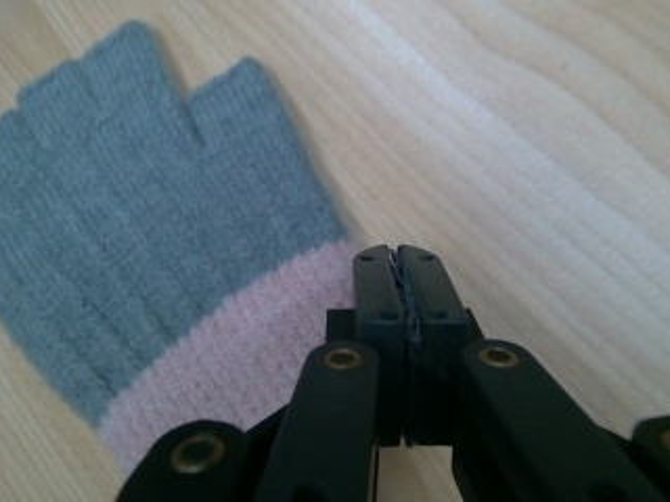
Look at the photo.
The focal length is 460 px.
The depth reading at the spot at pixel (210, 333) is 11.8 cm.
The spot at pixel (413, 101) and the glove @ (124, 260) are 9.8 cm apart.
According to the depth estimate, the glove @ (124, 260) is 13.6 cm from the camera.
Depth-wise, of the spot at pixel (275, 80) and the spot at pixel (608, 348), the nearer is the spot at pixel (608, 348).
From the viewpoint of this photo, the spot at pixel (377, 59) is 14.0 cm away.
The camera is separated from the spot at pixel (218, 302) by 13.1 cm.
